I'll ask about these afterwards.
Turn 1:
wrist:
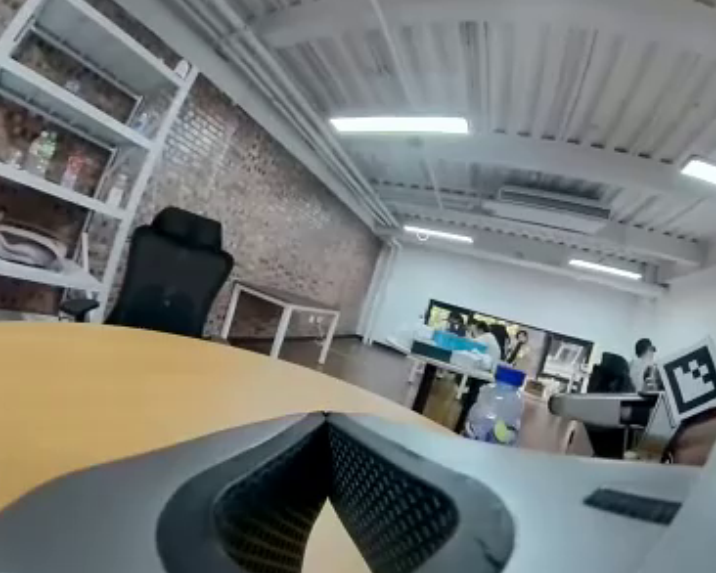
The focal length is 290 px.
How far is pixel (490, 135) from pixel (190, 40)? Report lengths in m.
2.83
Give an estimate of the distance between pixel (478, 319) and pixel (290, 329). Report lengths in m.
3.14
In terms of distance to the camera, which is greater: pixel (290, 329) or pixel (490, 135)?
pixel (290, 329)
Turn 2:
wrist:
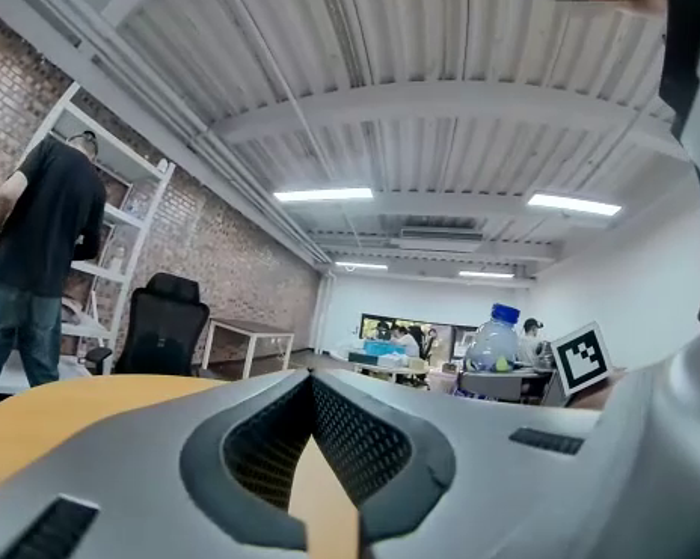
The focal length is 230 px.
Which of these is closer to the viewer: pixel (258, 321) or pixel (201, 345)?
pixel (201, 345)
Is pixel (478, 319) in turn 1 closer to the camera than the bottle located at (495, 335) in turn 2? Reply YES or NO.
NO
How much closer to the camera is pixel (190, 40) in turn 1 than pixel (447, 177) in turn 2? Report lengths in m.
0.96
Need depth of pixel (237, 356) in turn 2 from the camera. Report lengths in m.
3.32
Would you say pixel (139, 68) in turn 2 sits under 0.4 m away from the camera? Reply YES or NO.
NO
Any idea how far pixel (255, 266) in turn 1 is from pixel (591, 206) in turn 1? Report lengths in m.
3.94
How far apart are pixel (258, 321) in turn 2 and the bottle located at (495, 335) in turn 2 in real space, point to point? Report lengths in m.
4.01
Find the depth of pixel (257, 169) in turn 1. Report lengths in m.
2.75
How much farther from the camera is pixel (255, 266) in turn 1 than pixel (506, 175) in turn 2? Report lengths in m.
0.78
